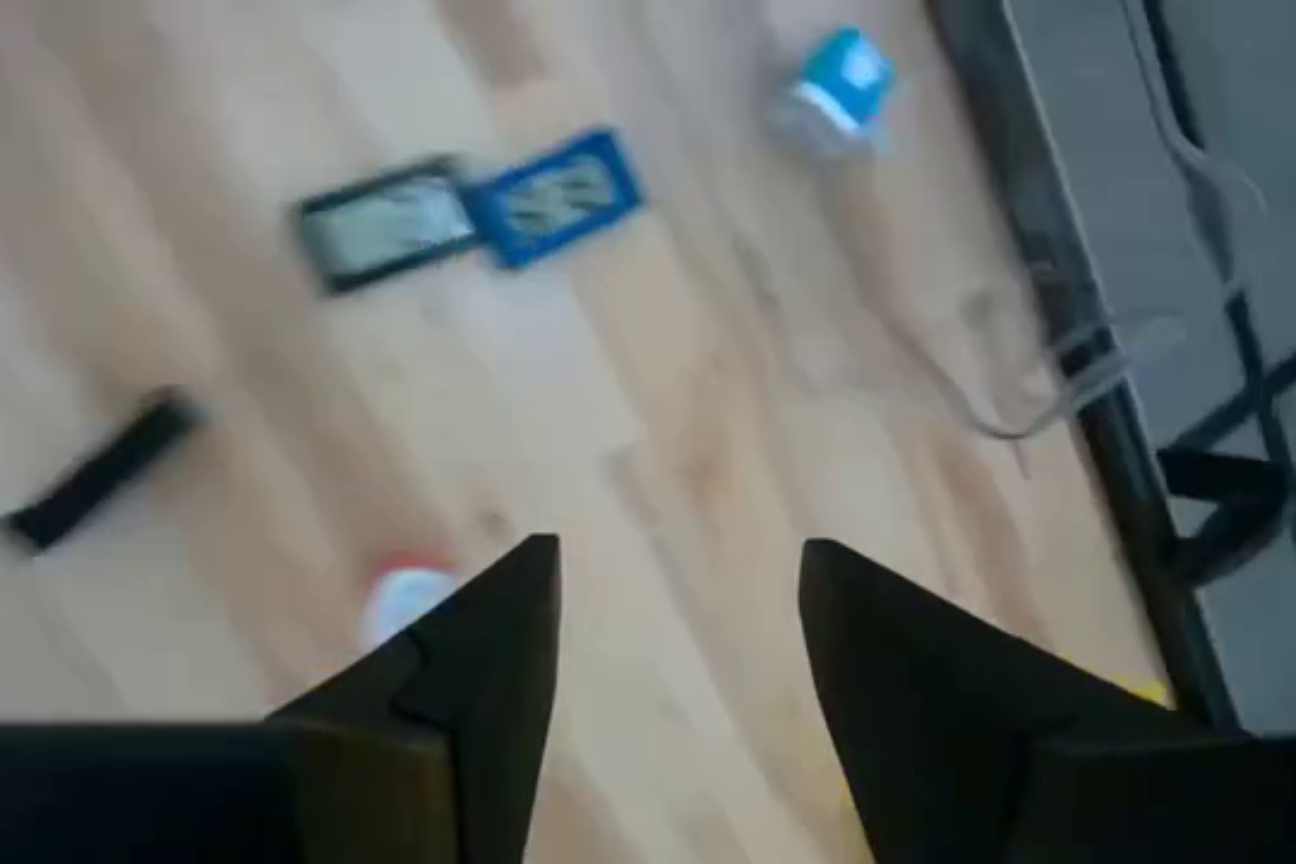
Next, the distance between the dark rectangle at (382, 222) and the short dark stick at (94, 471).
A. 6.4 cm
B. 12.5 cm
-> B
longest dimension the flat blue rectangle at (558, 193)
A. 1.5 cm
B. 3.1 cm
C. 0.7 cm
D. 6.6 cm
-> D
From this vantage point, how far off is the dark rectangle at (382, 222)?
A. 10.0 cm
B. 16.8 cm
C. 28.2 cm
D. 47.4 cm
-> C
